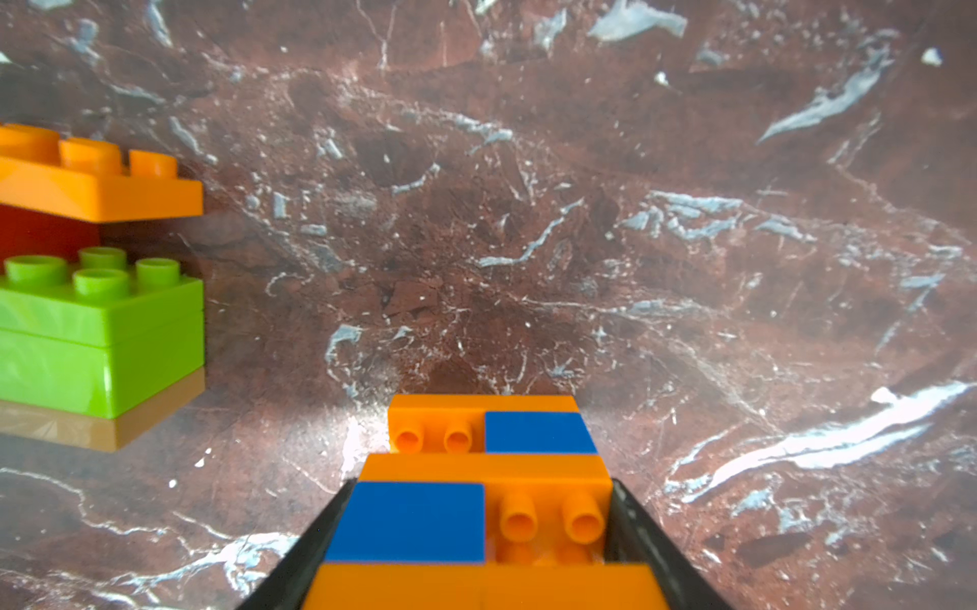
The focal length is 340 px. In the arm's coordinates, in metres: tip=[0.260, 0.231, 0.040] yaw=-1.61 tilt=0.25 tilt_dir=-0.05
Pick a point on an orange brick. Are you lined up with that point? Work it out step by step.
Orange brick: at (435, 422)
Going straight down, the gripper lands at: (482, 495)
Offset right in the image ~ -0.015 m
Offset up in the image ~ 0.009 m
Image right, in the arm's axes = (cos(yaw), sin(yaw)) = (cos(-1.61), sin(-1.61)) = (-0.039, -0.999)
Image up, in the arm's axes = (-sin(yaw), cos(yaw)) = (0.999, -0.039)
Move = offset right * image right + offset up * image up = -0.015 * (-0.039, -0.999) + 0.009 * (0.999, -0.039) = (0.010, 0.015) m
Target = tip + move = (0.260, 0.231) + (0.010, 0.015) = (0.270, 0.246) m
Length of the move = sqrt(0.010**2 + 0.015**2) = 0.018 m
Lined up (within 0.02 m)? 0.018 < 0.02, so yes
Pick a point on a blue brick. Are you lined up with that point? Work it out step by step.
Blue brick: at (405, 522)
Going straight down, the gripper lands at: (482, 495)
Offset right in the image ~ -0.016 m
Offset up in the image ~ 0.010 m (measured in the arm's xy plane; from this camera angle, the point appears below the landing spot)
Image right, in the arm's axes = (cos(yaw), sin(yaw)) = (cos(-1.61), sin(-1.61)) = (-0.039, -0.999)
Image up, in the arm's axes = (-sin(yaw), cos(yaw)) = (0.999, -0.039)
Move = offset right * image right + offset up * image up = -0.016 * (-0.039, -0.999) + 0.010 * (0.999, -0.039) = (0.011, 0.016) m
Target = tip + move = (0.260, 0.231) + (0.011, 0.016) = (0.271, 0.247) m
Length of the move = sqrt(0.011**2 + 0.016**2) = 0.019 m
Lined up (within 0.02 m)? 0.019 < 0.02, so yes
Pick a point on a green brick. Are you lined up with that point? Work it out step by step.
Green brick: at (96, 303)
Going straight down, the gripper lands at: (482, 495)
Offset right in the image ~ -0.094 m
Offset up in the image ~ 0.051 m
Image right, in the arm's axes = (cos(yaw), sin(yaw)) = (cos(-1.61), sin(-1.61)) = (-0.039, -0.999)
Image up, in the arm's axes = (-sin(yaw), cos(yaw)) = (0.999, -0.039)
Move = offset right * image right + offset up * image up = -0.094 * (-0.039, -0.999) + 0.051 * (0.999, -0.039) = (0.055, 0.092) m
Target = tip + move = (0.260, 0.231) + (0.055, 0.092) = (0.315, 0.323) m
Length of the move = sqrt(0.055**2 + 0.092**2) = 0.107 m
Lined up (within 0.02 m)? 0.107 >= 0.02, so no
